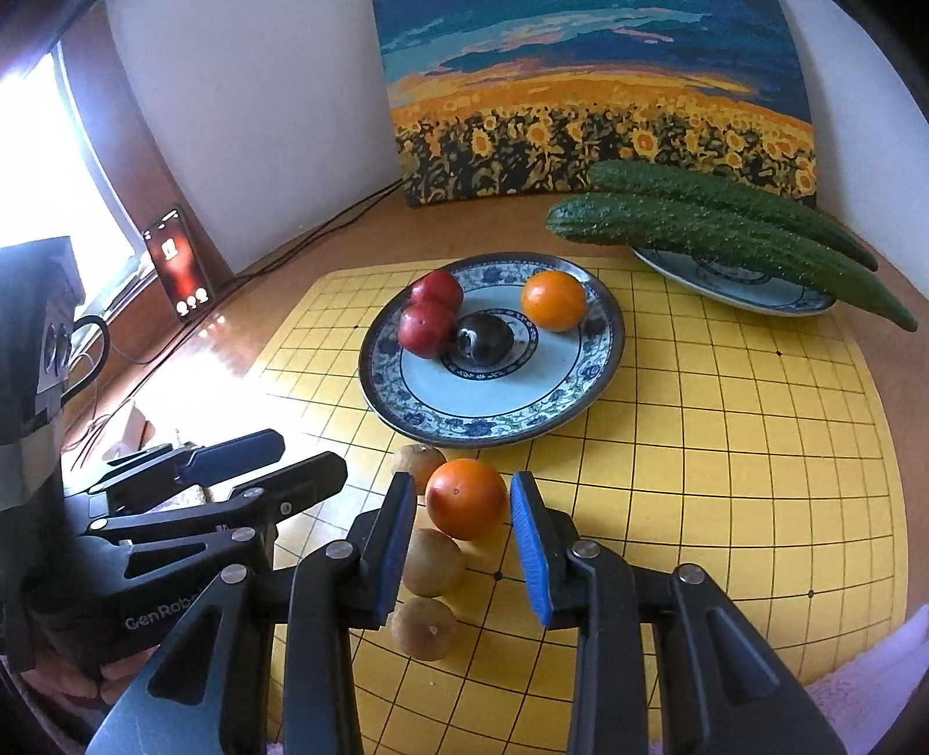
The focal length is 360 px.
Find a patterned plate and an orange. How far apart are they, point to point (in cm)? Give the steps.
Patterned plate: pixel (450, 402), depth ≈ 18.0 cm
Orange: pixel (465, 493), depth ≈ 11.8 cm
Offset across the image ≈ 3.0 cm
Depth offset = 18.0 - 11.8 = 6.2 cm
Distance = √(offset across the image² + depth offset²) = √(3.0² + 6.2²) = 6.9 cm
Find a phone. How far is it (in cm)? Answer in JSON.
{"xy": [172, 255], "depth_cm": 34.2}
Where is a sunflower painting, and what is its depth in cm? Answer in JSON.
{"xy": [508, 95], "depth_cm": 27.5}
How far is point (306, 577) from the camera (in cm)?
6.4
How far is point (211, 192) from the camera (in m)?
0.35
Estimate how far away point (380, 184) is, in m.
0.44
